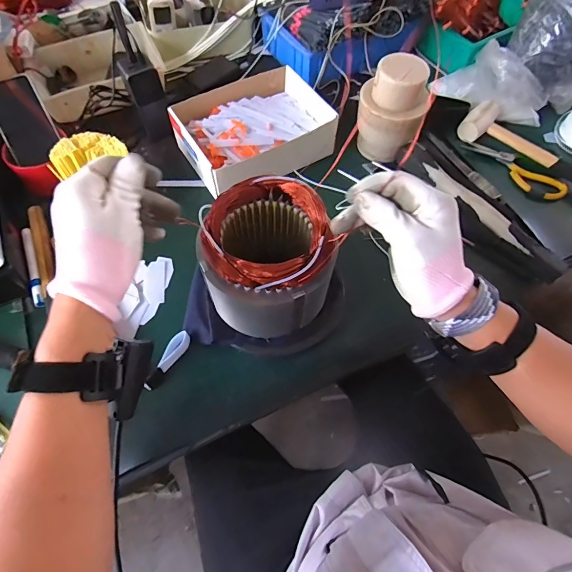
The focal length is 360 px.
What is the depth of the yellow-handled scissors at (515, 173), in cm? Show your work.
Edge pixels: (462, 144), (565, 198)
True size parallel to the image plane ≈ 20.8 cm
Size in pixels = sqrt((565 - 462)^2 + (198 - 144)^2) = 116 px
Depth = focal length * true size / size in pixels = 360 * 20.8 / 116 = 64.6 cm
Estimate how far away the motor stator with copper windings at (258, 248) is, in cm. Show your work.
Edge pixels: (267, 175), (267, 339)
True size parallel to the image plane ≈ 19.0 cm
Size in pixels = 339 - 175 = 164 px
Depth = focal length * true size / size in pixels = 360 * 19.0 / 164 = 41.7 cm
